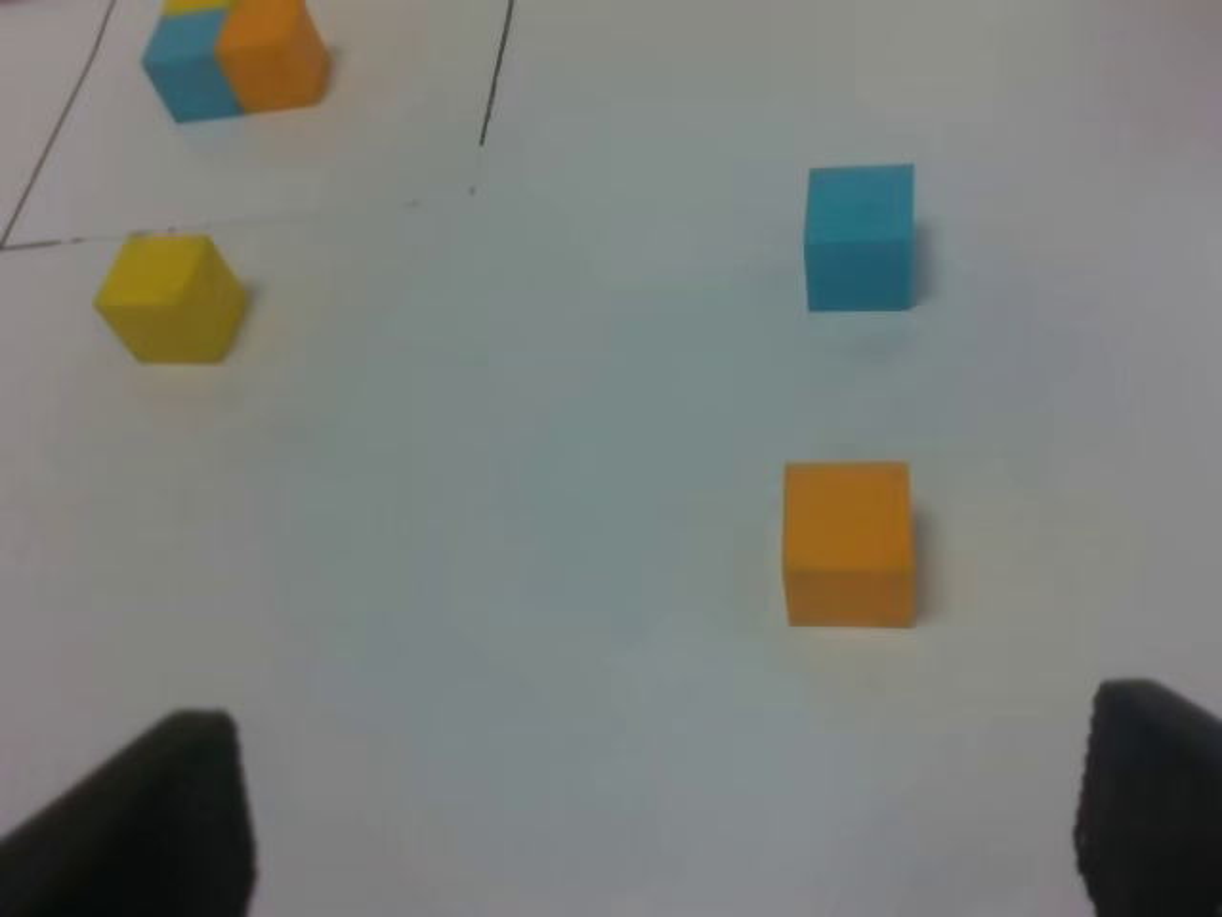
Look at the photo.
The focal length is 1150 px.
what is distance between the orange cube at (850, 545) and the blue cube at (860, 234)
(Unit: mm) 136 millimetres.
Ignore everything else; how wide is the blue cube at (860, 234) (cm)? 4.0 centimetres.
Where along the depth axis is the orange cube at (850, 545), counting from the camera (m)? 0.359 metres.
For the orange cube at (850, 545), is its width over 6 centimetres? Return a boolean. False
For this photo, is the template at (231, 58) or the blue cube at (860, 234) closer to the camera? The blue cube.
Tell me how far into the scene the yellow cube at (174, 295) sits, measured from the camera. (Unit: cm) 48.7 centimetres.
